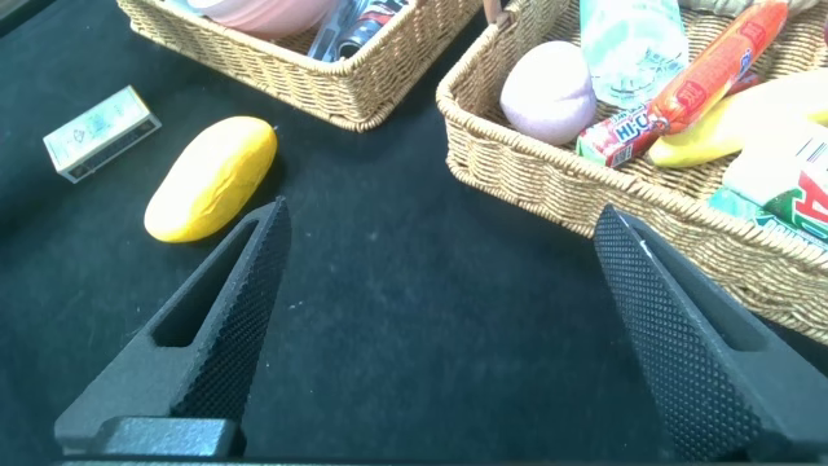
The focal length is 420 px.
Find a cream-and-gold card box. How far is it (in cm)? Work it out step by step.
Pixel: (100, 130)
Endpoints: (53, 164), (147, 104)
Size in pixels = √((147 − 53)² + (164 − 104)²) = 112 px
Real size ≈ 9.8 cm
Depth = focal length × real size / size in pixels = 420 × 9.8 / 112 = 36.8 cm
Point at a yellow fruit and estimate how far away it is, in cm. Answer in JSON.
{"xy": [211, 177], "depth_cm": 30.7}
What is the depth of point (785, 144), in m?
0.227
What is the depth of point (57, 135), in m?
0.399
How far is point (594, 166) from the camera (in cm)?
22.2
